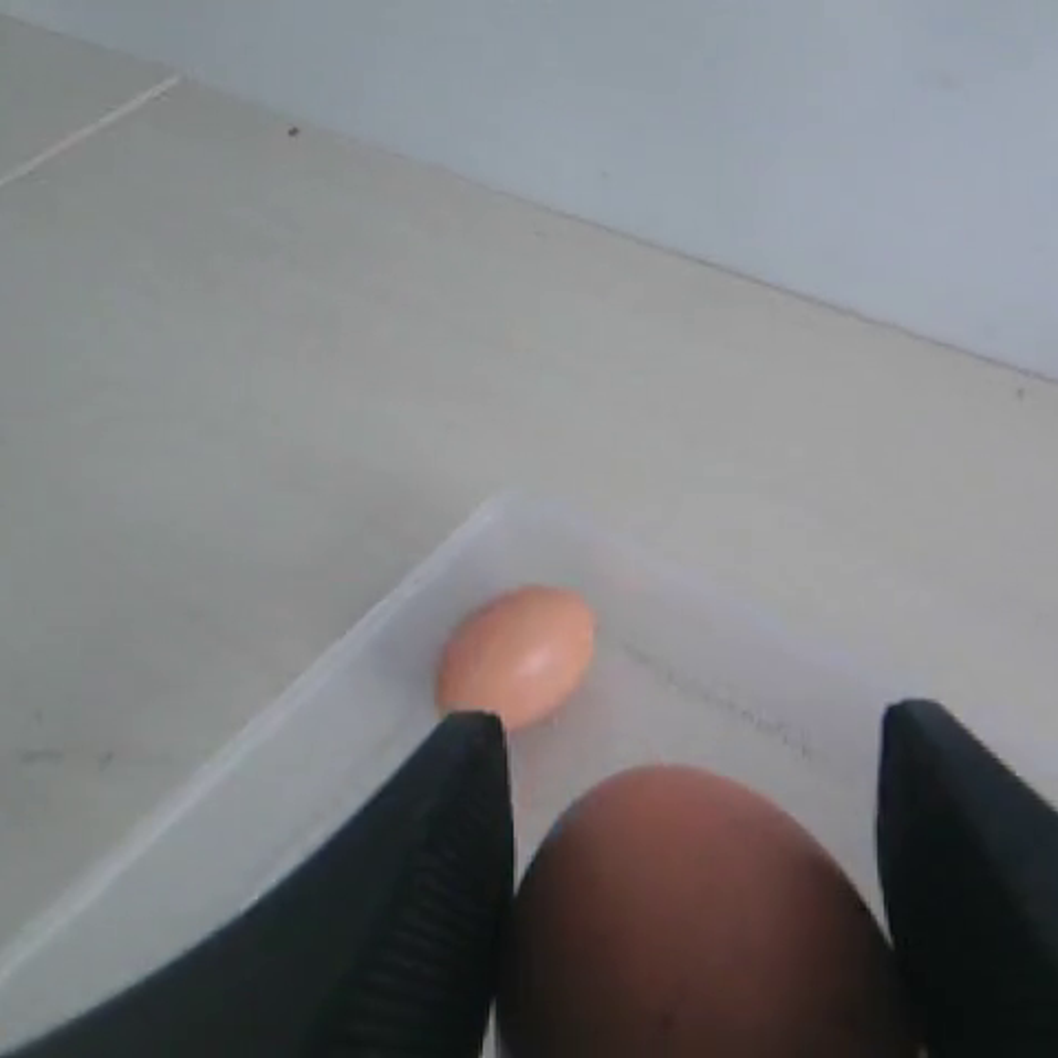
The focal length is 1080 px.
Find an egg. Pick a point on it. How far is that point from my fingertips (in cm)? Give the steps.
Where the fingertips would meet: at (692, 790), depth ≈ 12.0 cm
Egg: at (684, 924), depth ≈ 9.6 cm
Ahead = object depth - fingertip depth = 9.6 - 12.0 = -2.4 cm
Right of the fingertips ≈ -0.1 cm
Down from the fingertips ≈ 0.5 cm
Total distance = √(ahead² + right² + down²) = √((-2.4)² + (-0.1)² + 0.5²) = 2.5 cm
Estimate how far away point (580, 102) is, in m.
0.528
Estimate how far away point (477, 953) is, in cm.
10.3
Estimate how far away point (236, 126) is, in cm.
67.8
